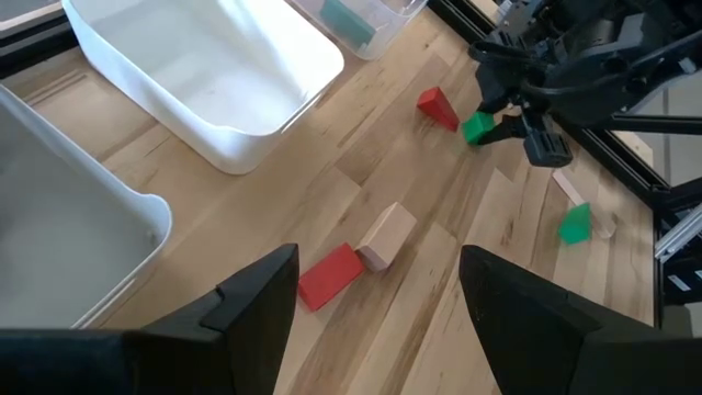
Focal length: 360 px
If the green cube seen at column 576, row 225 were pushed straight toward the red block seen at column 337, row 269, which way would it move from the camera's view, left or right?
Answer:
Left
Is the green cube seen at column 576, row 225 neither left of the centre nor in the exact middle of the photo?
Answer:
Yes
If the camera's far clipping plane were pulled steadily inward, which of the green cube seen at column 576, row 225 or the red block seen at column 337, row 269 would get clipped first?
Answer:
The green cube
